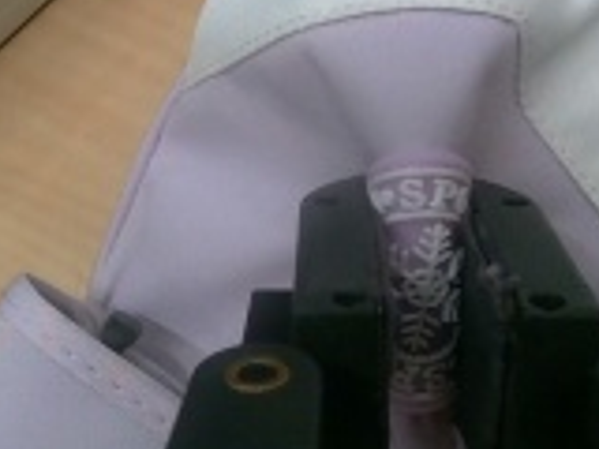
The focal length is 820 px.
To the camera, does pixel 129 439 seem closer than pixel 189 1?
Yes

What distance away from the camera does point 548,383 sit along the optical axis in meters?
0.07

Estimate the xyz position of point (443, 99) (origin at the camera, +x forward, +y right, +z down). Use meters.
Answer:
(0.093, 0.017, -0.015)

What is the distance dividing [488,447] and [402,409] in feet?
0.07

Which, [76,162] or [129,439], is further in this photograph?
[76,162]

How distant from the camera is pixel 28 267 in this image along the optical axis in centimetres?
30.8

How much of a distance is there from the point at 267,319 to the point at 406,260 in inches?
0.83

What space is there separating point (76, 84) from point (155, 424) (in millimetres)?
278

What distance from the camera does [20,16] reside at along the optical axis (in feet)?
1.22

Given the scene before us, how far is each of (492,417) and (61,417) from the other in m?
0.05

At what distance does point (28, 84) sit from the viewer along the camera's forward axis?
1.181ft

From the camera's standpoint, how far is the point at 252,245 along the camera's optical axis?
11.3cm

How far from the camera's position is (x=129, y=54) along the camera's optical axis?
360mm

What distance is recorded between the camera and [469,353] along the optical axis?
0.09 metres

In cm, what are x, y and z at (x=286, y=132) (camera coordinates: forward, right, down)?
(10.5, -0.2, -1.2)

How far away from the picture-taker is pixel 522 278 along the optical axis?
0.256 ft

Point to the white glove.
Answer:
[589, 5]
